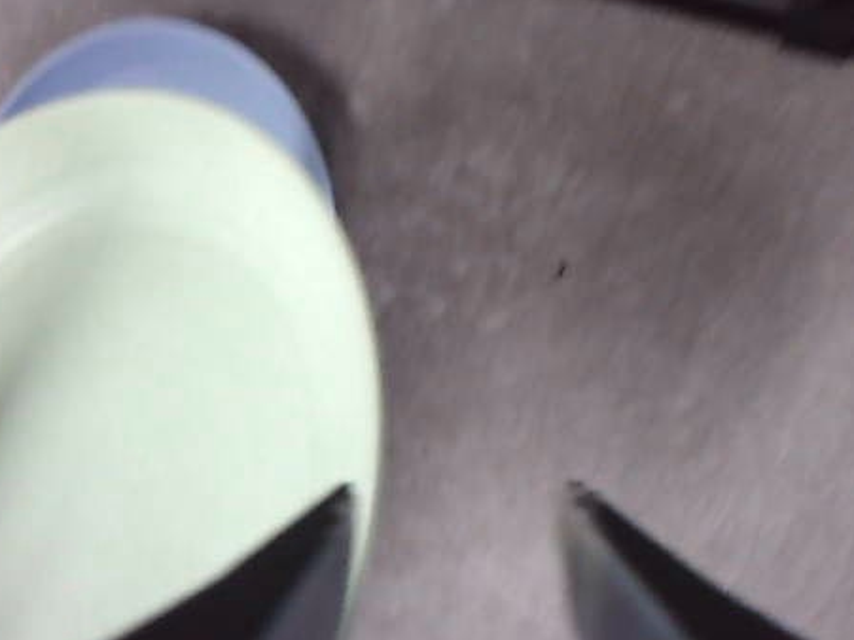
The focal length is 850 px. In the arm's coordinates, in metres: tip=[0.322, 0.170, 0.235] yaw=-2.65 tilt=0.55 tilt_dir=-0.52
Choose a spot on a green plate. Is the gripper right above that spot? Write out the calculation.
Green plate: pixel (118, 375)
Going straight down, the gripper lands at: (642, 465)
Gap right in the picture ≈ -0.135 m
Gap up in the picture ≈ 0.028 m
Picture right, in the arm's axes = (cos(yaw), sin(yaw)) = (cos(-2.65), sin(-2.65)) = (-0.882, -0.472)
Picture up, in the arm's axes = (-sin(yaw), cos(yaw)) = (0.472, -0.882)
Move = gap right × picture right + gap up × picture up = -0.135 × (-0.882, -0.472) + 0.028 × (0.472, -0.882) = (0.132, 0.039) m
New position = tip + move = (0.322, 0.170) + (0.132, 0.039) = (0.454, 0.209) m
Length of the move = √(0.132² + 0.039²) = 0.138 m
Lined up (within 0.02 m)? 0.138 ≥ 0.02, so no
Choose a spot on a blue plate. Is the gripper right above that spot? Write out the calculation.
Blue plate: pixel (156, 53)
Going straight down, the gripper lands at: (642, 465)
Gap right in the picture ≈ -0.207 m
Gap up in the picture ≈ 0.175 m
Picture right, in the arm's axes = (cos(yaw), sin(yaw)) = (cos(-2.65), sin(-2.65)) = (-0.882, -0.472)
Picture up, in the arm's axes = (-sin(yaw), cos(yaw)) = (0.472, -0.882)
Move = gap right × picture right + gap up × picture up = -0.207 × (-0.882, -0.472) + 0.175 × (0.472, -0.882) = (0.265, -0.057) m
New position = tip + move = (0.322, 0.170) + (0.265, -0.057) = (0.587, 0.113) m
Length of the move = √(0.265² + (-0.057)²) = 0.271 m
Lined up (within 0.02 m)? 0.271 ≥ 0.02, so no
